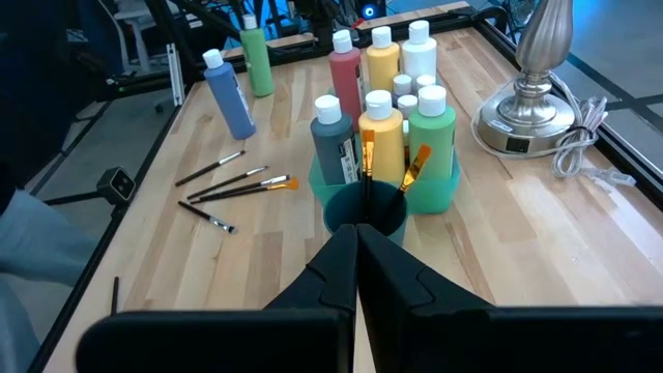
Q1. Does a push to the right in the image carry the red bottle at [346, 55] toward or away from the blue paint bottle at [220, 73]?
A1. Away from

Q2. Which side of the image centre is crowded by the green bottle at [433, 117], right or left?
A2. Right

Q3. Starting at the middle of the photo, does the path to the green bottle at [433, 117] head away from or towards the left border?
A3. Away from

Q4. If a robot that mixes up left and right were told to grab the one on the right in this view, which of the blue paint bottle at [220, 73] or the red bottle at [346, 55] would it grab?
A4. The blue paint bottle

